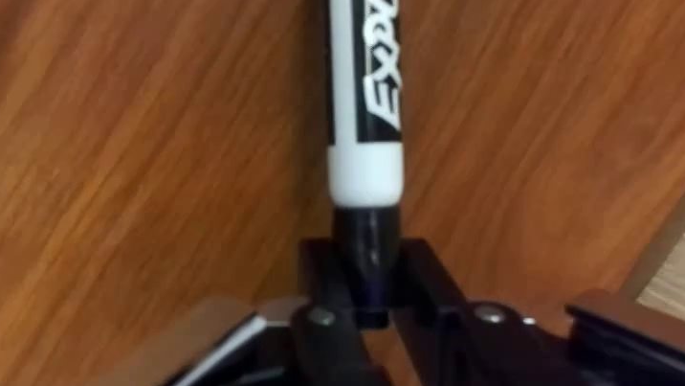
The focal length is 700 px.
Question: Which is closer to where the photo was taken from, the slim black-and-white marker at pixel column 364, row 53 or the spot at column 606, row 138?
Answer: The slim black-and-white marker at pixel column 364, row 53 is in front.

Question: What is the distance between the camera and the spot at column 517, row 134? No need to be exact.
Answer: I'd estimate 8 in.

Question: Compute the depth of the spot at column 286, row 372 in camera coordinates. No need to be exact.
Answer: Estimated at 4 in.

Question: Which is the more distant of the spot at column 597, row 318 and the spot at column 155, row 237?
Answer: the spot at column 155, row 237

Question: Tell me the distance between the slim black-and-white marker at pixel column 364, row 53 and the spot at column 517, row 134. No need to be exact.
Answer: I'd say 3 in.

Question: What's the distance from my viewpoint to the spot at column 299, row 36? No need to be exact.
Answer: Depth: 7 in.

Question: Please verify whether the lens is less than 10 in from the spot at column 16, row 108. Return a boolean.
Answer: true

